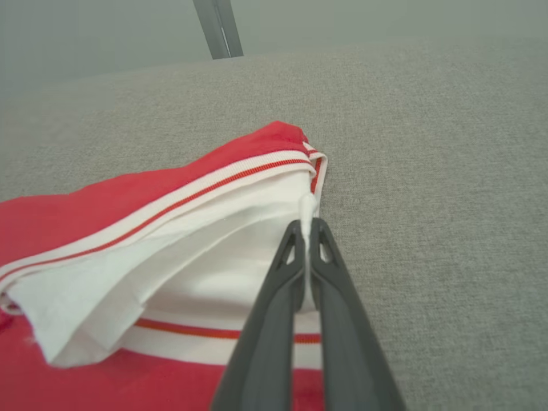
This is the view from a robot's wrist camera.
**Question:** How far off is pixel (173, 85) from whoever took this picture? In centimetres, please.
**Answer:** ~30.3 cm

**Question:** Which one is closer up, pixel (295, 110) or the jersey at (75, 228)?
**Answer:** The jersey at (75, 228)

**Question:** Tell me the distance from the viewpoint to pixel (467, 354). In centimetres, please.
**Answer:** ~11.0 cm

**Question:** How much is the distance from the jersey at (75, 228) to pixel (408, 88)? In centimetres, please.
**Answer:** ~26.9 cm

